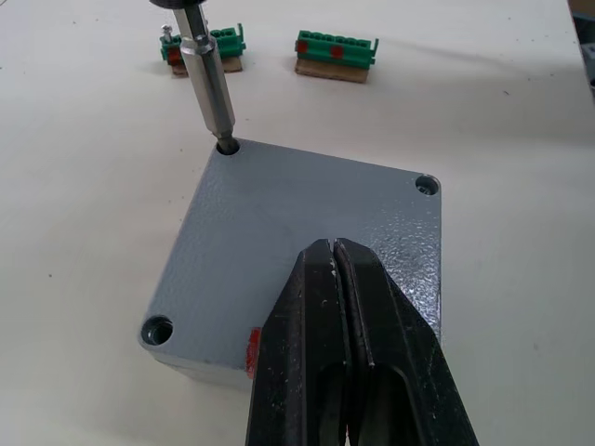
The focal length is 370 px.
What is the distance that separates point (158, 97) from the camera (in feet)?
0.687

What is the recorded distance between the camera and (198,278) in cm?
9.9

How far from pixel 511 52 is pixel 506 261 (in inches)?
6.58

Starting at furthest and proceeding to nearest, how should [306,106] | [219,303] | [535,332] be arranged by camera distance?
[306,106], [535,332], [219,303]

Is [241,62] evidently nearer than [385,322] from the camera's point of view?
No

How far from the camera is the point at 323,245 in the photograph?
0.093m

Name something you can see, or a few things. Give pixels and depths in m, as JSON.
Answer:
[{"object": "lid", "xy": [307, 214], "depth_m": 0.111}]

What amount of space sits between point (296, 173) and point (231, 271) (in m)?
0.038

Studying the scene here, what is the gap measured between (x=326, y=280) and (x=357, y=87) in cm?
17.9

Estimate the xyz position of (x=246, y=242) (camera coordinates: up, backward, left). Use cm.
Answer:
(-0.6, -10.5, 1.5)

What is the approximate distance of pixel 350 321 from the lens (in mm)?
66

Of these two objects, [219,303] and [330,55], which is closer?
[219,303]

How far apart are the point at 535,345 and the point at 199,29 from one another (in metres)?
0.171

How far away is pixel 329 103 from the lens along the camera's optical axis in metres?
0.215

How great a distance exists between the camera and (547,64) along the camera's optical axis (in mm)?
248

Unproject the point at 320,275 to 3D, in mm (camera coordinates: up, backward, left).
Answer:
(-11, -76, -5)

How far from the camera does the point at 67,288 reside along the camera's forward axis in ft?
0.500

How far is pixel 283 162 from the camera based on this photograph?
0.390 ft
